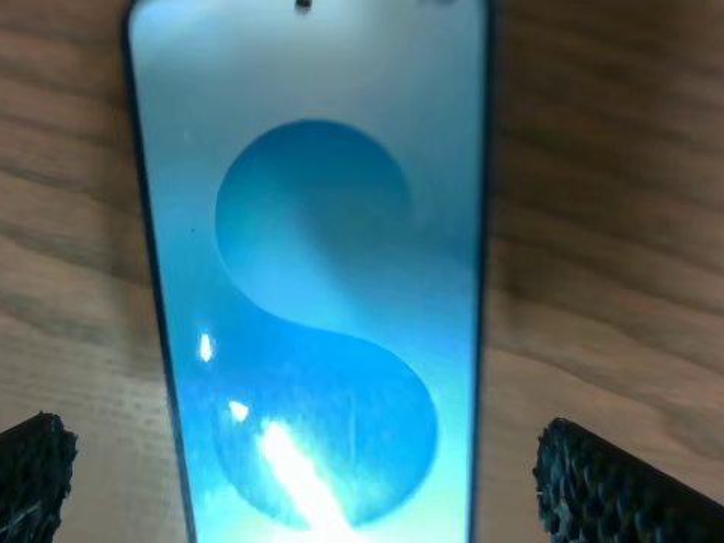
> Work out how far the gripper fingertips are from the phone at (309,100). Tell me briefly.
approx 70 millimeters
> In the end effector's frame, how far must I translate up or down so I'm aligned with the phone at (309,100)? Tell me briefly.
Go 59 millimeters up.
